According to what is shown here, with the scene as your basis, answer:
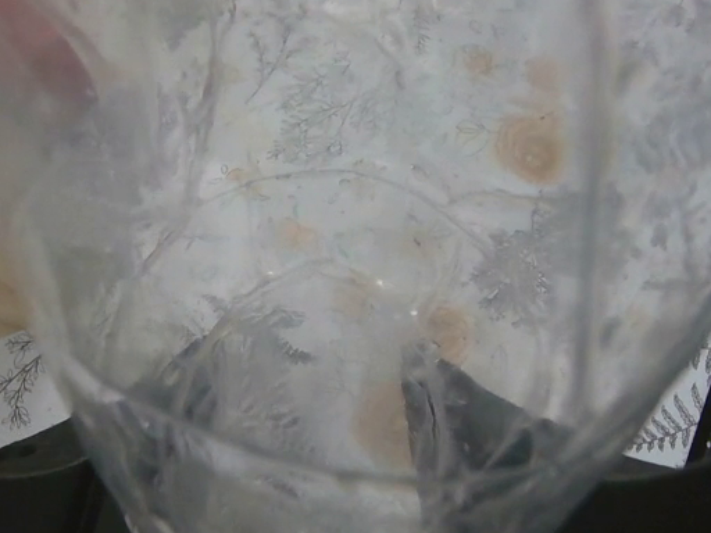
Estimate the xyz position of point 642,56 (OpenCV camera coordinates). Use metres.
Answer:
(0.151, -0.111, 0.301)

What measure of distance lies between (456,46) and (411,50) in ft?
0.075

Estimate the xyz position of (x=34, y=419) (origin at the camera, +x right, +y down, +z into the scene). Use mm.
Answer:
(-137, 65, 219)

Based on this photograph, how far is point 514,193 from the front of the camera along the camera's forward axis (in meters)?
0.265

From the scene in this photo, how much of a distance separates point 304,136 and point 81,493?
0.223 metres

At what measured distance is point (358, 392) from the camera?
0.230 meters

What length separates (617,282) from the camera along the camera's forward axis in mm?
264

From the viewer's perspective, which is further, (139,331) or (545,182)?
(545,182)

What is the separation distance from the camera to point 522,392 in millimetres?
238

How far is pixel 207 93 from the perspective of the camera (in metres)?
0.273

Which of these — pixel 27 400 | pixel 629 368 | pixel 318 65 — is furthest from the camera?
pixel 318 65

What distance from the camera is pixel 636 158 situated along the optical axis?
0.286 meters

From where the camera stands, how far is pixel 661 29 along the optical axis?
30.5 cm

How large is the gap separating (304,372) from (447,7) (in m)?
0.201

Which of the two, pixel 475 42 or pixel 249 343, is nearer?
pixel 249 343

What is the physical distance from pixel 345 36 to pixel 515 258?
0.143 meters

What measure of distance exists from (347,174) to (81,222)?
127 mm

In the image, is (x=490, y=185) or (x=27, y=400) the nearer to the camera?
(x=27, y=400)

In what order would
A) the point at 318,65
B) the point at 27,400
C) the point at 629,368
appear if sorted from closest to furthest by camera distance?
1. the point at 27,400
2. the point at 629,368
3. the point at 318,65

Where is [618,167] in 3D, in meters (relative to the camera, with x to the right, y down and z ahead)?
(0.131, -0.049, 0.282)

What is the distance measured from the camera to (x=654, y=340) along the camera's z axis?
25.6cm

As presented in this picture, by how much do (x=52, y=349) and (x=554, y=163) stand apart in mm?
248

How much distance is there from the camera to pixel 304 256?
24.8 centimetres
